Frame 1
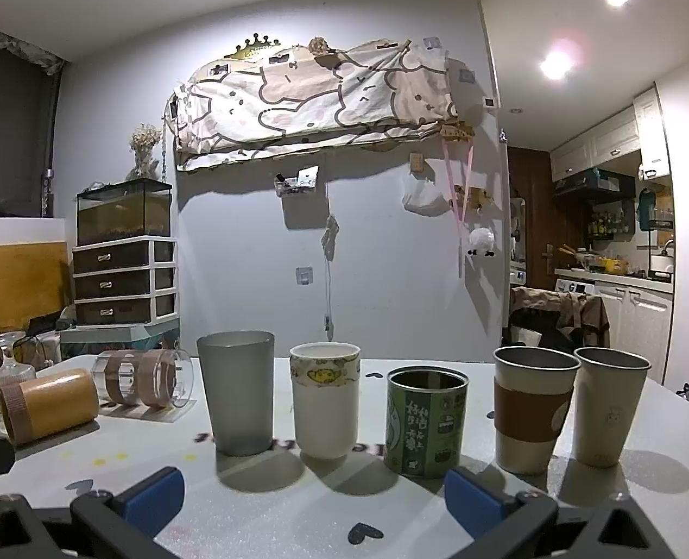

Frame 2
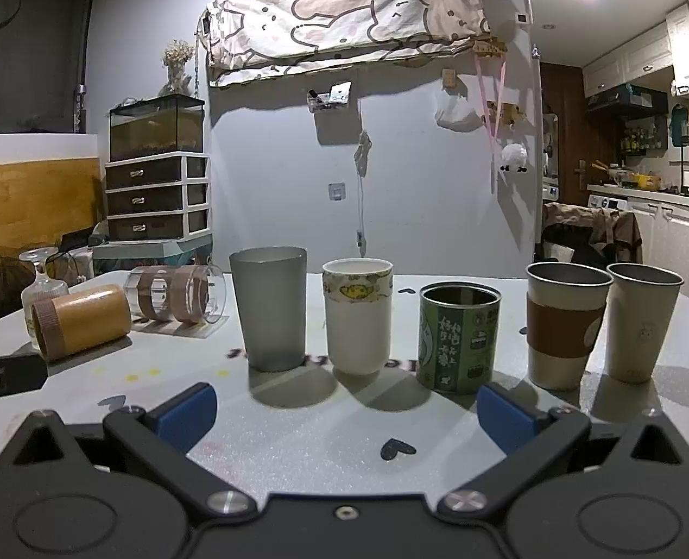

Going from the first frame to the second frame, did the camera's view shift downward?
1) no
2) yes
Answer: 2
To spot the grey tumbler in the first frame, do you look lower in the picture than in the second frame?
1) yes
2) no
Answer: 1
